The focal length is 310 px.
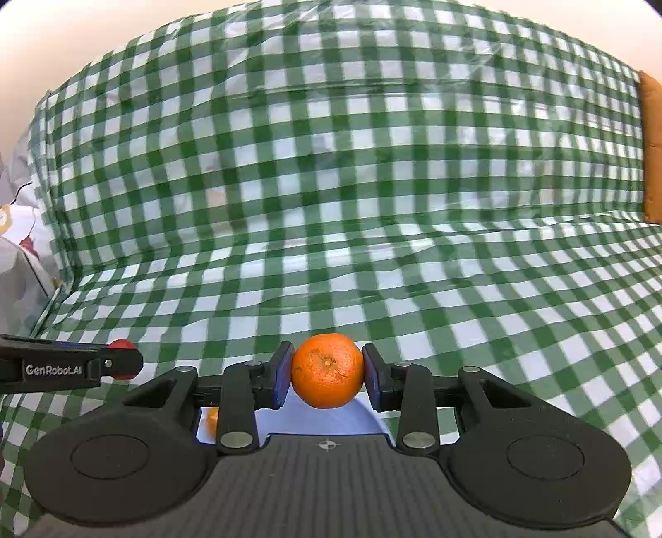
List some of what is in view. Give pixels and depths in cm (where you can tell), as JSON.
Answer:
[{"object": "orange mandarin", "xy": [327, 371], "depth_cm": 12.1}, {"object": "tomato", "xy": [122, 346]}, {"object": "blue plate", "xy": [331, 418], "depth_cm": 24.6}]

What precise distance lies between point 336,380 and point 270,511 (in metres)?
0.08

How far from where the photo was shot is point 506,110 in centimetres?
43.3

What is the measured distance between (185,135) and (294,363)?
449 mm

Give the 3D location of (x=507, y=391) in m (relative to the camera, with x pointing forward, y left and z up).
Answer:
(0.074, -0.051, -0.033)

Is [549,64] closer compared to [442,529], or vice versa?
[442,529]

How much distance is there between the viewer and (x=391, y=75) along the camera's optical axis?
418mm

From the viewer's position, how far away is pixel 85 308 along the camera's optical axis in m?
0.39

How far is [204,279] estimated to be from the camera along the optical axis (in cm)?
43.6

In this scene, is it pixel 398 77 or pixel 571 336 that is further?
pixel 398 77

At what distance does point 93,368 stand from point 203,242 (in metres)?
0.41

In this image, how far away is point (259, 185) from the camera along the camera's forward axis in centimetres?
47.8

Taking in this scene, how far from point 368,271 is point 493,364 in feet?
0.67

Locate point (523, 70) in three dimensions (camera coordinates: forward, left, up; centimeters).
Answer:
(40.4, -37.3, 39.4)

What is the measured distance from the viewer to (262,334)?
1.124 feet

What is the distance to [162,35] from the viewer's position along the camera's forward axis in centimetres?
36.4

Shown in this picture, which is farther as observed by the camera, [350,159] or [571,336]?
[350,159]

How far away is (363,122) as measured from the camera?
1.471ft
